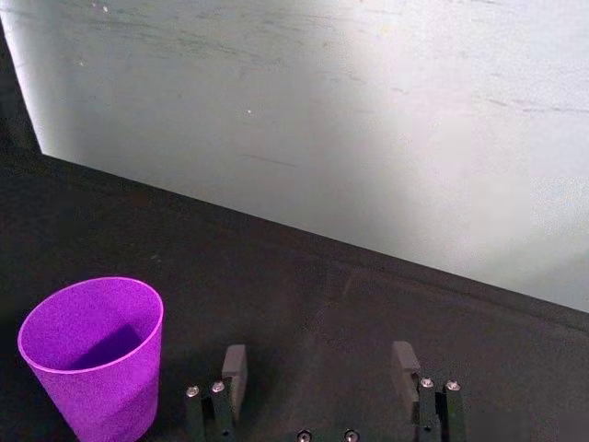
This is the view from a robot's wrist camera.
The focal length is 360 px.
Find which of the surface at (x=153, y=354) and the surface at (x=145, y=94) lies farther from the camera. surface at (x=145, y=94)
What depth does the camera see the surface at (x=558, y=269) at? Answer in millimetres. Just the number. 643
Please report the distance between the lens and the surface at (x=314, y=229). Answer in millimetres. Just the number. 776
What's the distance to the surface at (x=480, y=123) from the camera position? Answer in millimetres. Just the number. 575
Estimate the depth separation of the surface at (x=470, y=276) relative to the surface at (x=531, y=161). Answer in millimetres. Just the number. 135
